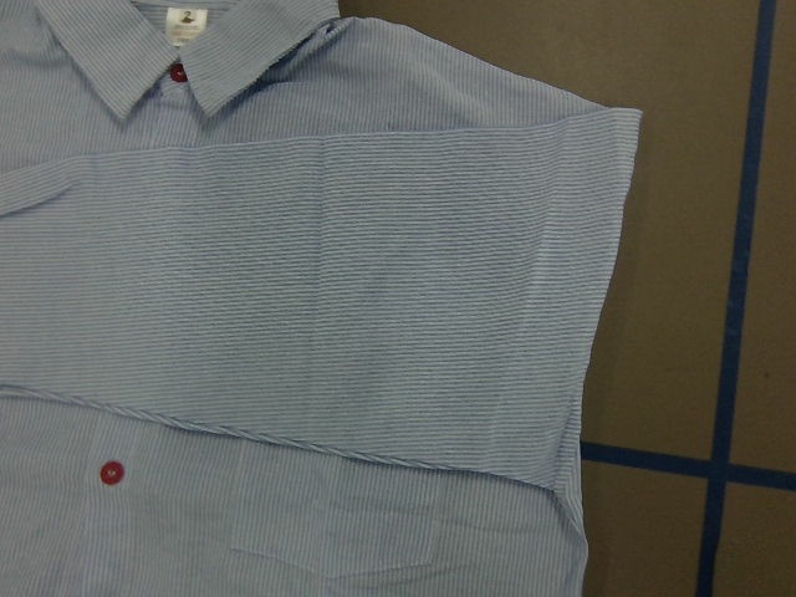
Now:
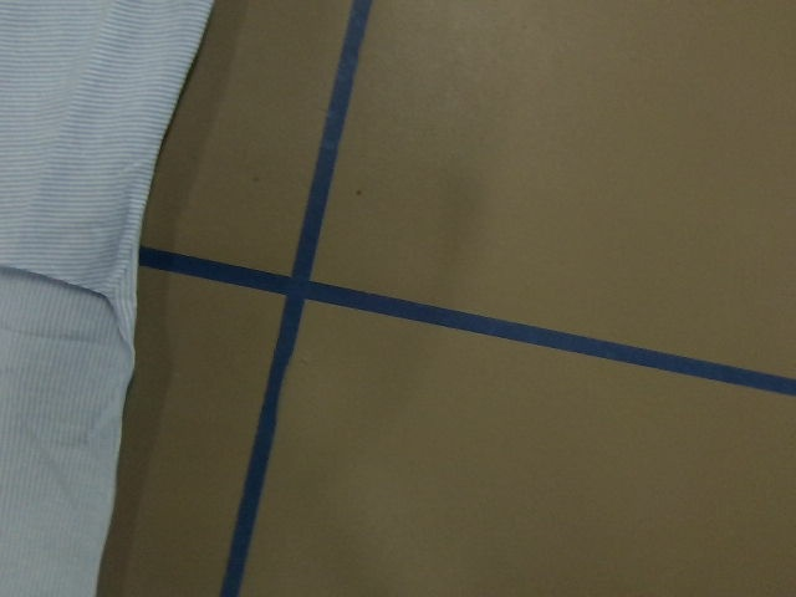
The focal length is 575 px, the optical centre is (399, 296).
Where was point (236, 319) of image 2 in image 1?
[667, 504]
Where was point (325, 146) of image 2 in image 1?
[729, 335]
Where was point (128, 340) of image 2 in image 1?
[581, 532]
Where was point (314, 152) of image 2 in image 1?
[719, 341]
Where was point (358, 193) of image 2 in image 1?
[764, 376]
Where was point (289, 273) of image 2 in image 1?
[708, 456]
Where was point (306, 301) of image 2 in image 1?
[727, 483]
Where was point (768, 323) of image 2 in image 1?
out of view
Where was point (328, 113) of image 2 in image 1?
[729, 305]
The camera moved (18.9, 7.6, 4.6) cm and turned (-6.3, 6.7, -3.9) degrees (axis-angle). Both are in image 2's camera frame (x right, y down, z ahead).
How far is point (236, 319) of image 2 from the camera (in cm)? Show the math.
Match in image 1: (667, 504)
Lens distortion: small
Corrected for the turn = (667, 504) rotated by (6.3, -6.7, 3.9) degrees = (570, 442)
Shift in x = 570 − 236 = 334 px
Pixels from centre = 570 − 399 = 171 px
Depth = (focal length × move right − pixels from centre × move ahead) / shift = (575 × 18.9 − 171 × 4.6) / 334 = (10867.5 − 786.6) / 334 = 10080.9 / 334 = 30.2 cm
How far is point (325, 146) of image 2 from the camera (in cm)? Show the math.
Match in image 1: (729, 335)
Lens distortion: small
Corrected for the turn = (729, 335) rotated by (6.3, -6.7, 3.9) degrees = (643, 290)
Shift in x = 643 − 325 = 318 px
Pixels from centre = 643 − 399 = 244 px
Depth = (focal length × move right − pixels from centre × move ahead) / shift = (575 × 18.9 − 244 × 4.6) / 318 = (10867.5 − 1122.4) / 318 = 9745.1 / 318 = 30.6 cm
